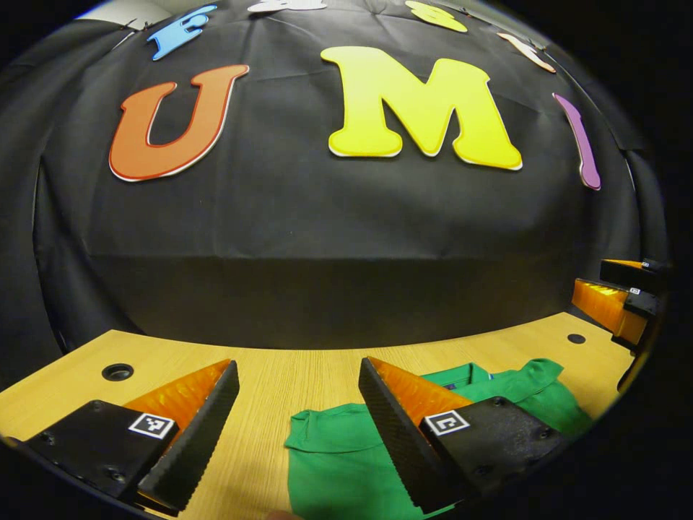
* **the spot at pixel <176, 309> observed depth:** 26.7 cm
* **measured depth of the spot at pixel <188, 228>:** 24.8 cm
* **depth separation the spot at pixel <190, 389> to the spot at pixel <213, 235>:** 17.7 cm
* **lens-to-spot at pixel <149, 211> distance:** 23.6 cm
